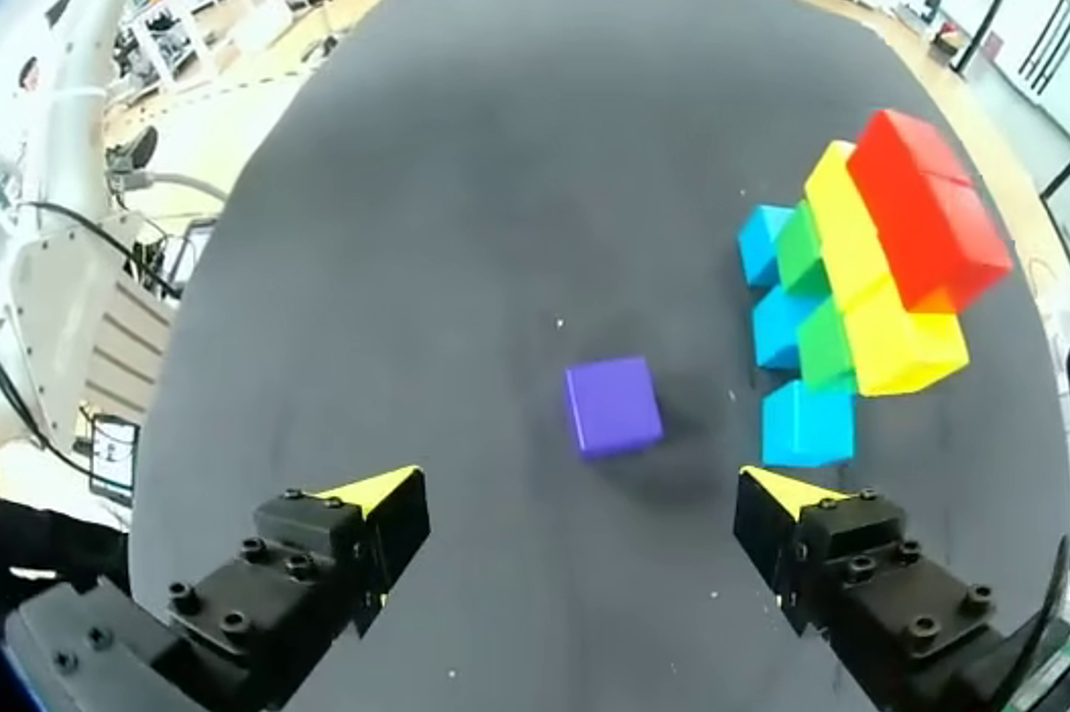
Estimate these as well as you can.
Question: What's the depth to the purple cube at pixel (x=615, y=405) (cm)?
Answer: 14.6

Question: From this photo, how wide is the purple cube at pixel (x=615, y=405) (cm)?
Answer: 3.0

